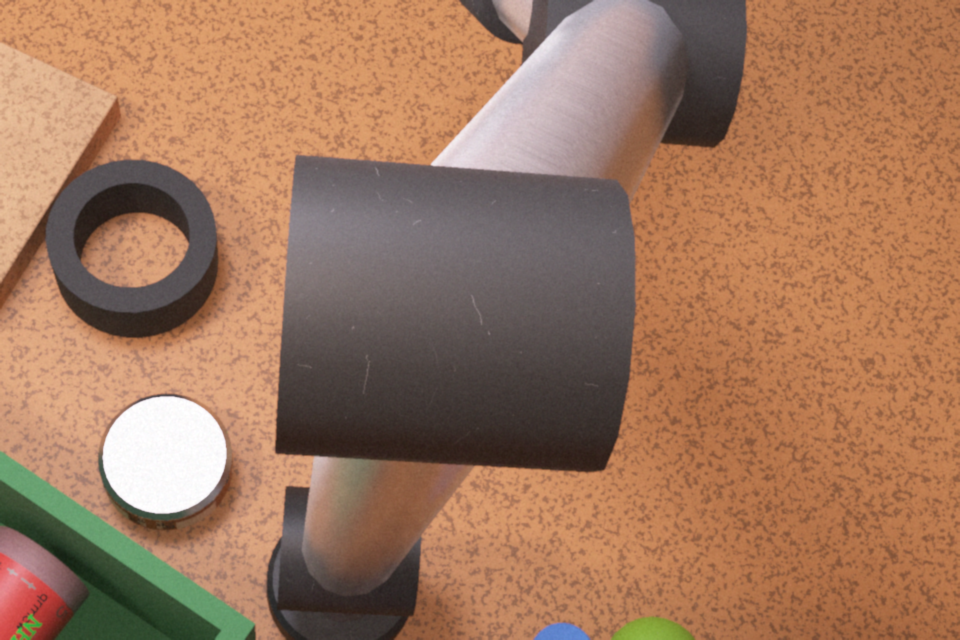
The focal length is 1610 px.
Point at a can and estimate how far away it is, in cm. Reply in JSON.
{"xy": [165, 461], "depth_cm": 103.0}
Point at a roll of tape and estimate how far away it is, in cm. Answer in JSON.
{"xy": [111, 201], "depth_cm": 110.0}
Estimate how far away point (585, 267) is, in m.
0.367
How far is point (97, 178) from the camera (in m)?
1.081
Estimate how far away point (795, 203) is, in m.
1.196
